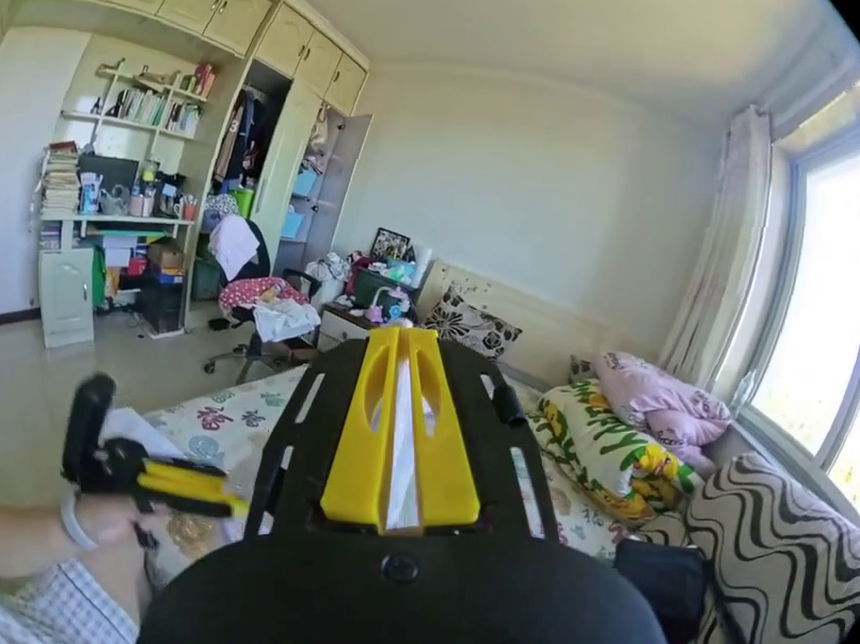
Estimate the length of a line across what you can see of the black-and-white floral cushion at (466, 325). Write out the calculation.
Real size ≈ 54.1 cm
Edges: (434, 306), (504, 349)
Size in pixels = sqrt((504 - 434)^2 + (349 - 306)^2) = 82 px
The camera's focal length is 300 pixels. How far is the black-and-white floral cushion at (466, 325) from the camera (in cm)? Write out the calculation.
Distance from the camera = focal length * real size / size in pixels = 300 * 54.1 / 82 = 197.9 cm
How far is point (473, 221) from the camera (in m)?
2.09
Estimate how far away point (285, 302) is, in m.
1.65
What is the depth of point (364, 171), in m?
2.42
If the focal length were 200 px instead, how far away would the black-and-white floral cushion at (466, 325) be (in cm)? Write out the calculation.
Distance from the camera = focal length * real size / size in pixels = 200 * 54.1 / 82 = 132.0 cm
